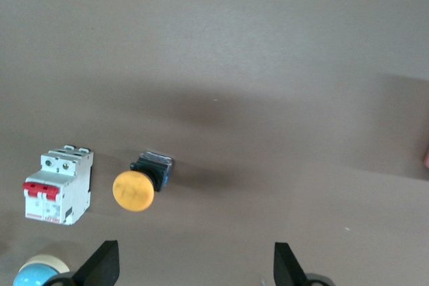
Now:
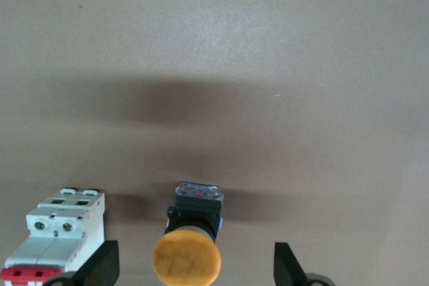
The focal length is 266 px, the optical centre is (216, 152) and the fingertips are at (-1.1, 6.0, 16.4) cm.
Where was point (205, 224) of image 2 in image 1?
[152, 175]
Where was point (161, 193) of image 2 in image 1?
[131, 157]
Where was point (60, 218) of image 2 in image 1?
[61, 160]
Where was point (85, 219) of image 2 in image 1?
[77, 164]
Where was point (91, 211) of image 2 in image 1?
[82, 160]
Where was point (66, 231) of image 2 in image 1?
[64, 169]
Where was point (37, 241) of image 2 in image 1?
[46, 173]
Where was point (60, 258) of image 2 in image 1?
[58, 183]
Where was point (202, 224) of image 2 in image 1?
[149, 174]
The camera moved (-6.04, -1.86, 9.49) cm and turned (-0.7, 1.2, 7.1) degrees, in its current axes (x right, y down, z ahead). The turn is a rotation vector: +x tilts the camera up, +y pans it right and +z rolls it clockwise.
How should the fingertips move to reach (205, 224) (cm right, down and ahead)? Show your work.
In image 1: (152, 175)
Lens distortion: small
With the camera's turn undone = (152, 175) rotated by (0.7, -1.2, -7.1) degrees = (149, 180)
Disparity in x = 149 - 205 = -56 px
Pixels from centre = 149 - 216 = -67 px
Depth = (focal length * move right - pixels from centre * move ahead) / disparity = (266 * (-6.04) - (-67) * 9.49) / (-56) = (-1606.64 - (-635.83)) / (-56) = -970.81 / (-56) = 17.3 cm
Right of the camera = (x - centre x) * depth / focal length = (205 - 216) * 17.3 / 266 = -0.7 cm
Down from the camera = (y - centre y) * depth / focal length = (224 - 152) * 17.3 / 266 = 4.7 cm
From the fingertips = (right, down, depth) - fingertips = (-0.7, 4.7, 17.3) - (-1.1, 6.0, 16.4) = (0.4, -1.3, 0.9) cm
Would the fingertips close on that exact spot? maybe
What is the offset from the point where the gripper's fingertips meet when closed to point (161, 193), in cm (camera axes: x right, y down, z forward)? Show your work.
In image 1: (131, 157)
Lens distortion: small
With the camera's turn undone = (131, 157) rotated by (0.7, -1.2, -7.1) degrees = (126, 165)
Disparity in x = 126 - 161 = -35 px
Pixels from centre = 126 - 216 = -90 px
Depth = (focal length * move right - pixels from centre * move ahead) / disparity = (266 * (-6.04) - (-90) * 9.49) / (-35) = (-1606.64 - (-854.1)) / (-35) = -752.54 / (-35) = 21.5 cm
Right of the camera = (x - centre x) * depth / focal length = (161 - 216) * 21.5 / 266 = -4.4 cm
Down from the camera = (y - centre y) * depth / focal length = (193 - 152) * 21.5 / 266 = 3.3 cm
From the fingertips = (right, down, depth) - fingertips = (-4.4, 3.3, 21.5) - (-1.1, 6.0, 16.4) = (-3.3, -2.7, 5.1) cm
Would the fingertips close on that exact spot? no
